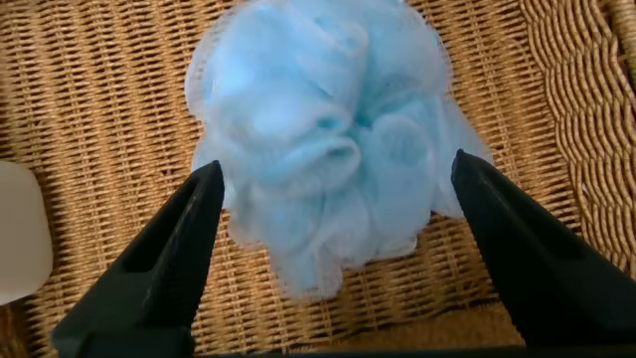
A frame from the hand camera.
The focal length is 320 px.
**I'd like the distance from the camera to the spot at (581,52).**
Estimated at 7.3 in.

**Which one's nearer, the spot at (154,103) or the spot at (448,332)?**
The nearer one is the spot at (448,332).

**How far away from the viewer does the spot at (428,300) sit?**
Approximately 8.3 in.

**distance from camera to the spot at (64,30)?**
Approximately 8.9 in.

